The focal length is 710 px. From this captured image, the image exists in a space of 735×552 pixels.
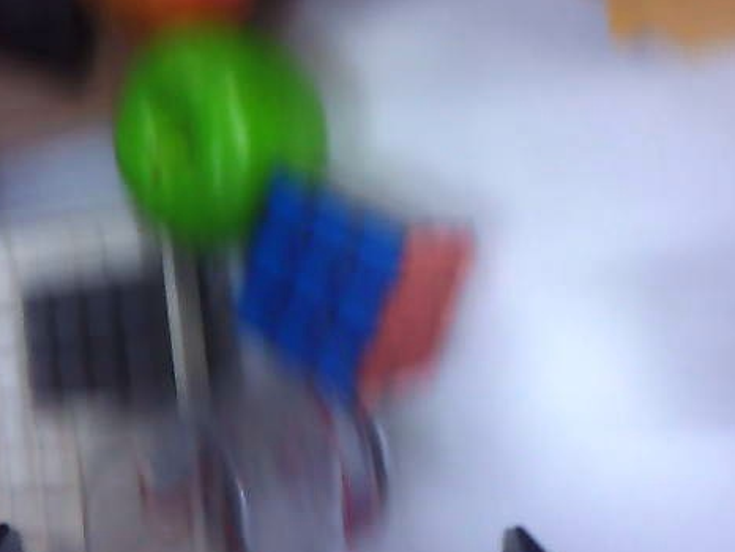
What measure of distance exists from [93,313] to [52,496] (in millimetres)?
87

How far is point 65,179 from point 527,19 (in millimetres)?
261

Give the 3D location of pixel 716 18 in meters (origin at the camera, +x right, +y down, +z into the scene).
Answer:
(0.106, -0.079, 0.223)

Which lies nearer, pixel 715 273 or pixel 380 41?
pixel 715 273

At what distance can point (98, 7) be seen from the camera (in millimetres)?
275

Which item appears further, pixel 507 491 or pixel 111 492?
pixel 111 492

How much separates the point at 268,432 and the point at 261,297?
0.152ft

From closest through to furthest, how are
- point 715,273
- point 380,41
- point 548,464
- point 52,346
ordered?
point 715,273 → point 548,464 → point 380,41 → point 52,346

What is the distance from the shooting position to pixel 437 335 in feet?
0.883

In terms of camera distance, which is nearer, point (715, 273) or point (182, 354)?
point (715, 273)

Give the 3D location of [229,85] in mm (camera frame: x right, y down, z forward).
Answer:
(-49, -68, 250)

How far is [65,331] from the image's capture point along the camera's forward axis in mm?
318

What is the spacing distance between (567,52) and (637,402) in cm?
12.0

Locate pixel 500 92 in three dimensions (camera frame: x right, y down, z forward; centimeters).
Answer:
(4.8, -6.7, 26.2)

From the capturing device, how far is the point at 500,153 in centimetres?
26.3

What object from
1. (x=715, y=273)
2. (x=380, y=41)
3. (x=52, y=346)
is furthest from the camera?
(x=52, y=346)

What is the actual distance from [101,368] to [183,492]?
0.065 meters

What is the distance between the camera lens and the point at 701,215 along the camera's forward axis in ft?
0.758

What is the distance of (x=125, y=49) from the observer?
0.323 meters

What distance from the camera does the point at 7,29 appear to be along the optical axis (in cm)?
30.4

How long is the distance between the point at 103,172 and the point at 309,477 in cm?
21.2

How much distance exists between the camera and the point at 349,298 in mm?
231

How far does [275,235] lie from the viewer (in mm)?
247
